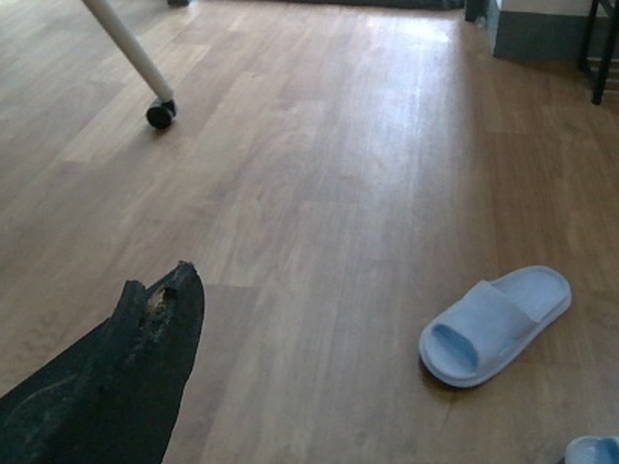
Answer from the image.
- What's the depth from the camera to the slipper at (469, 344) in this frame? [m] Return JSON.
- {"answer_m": 0.692}
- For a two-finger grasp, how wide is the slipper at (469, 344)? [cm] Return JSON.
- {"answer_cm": 9.7}
